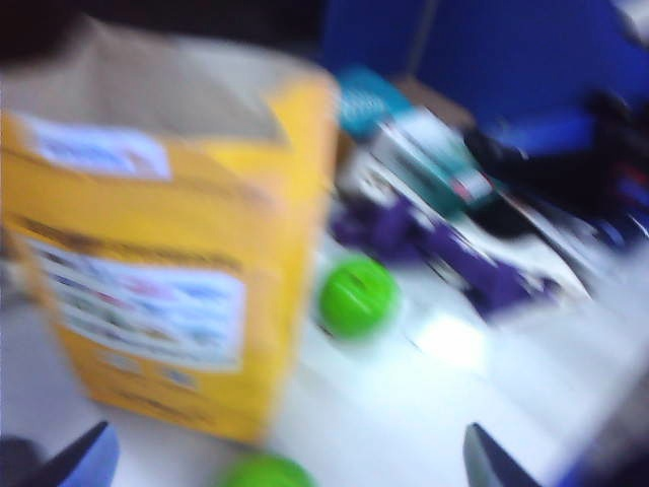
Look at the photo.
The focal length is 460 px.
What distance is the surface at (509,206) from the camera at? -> Somewhere near 58.9 cm.
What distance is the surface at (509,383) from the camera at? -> Somewhere near 46.2 cm.
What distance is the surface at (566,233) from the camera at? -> Somewhere near 58.2 cm.
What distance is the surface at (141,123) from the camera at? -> Somewhere near 27.8 cm.
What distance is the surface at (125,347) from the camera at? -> Somewhere near 28.9 cm.
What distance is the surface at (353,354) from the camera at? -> Somewhere near 45.5 cm.
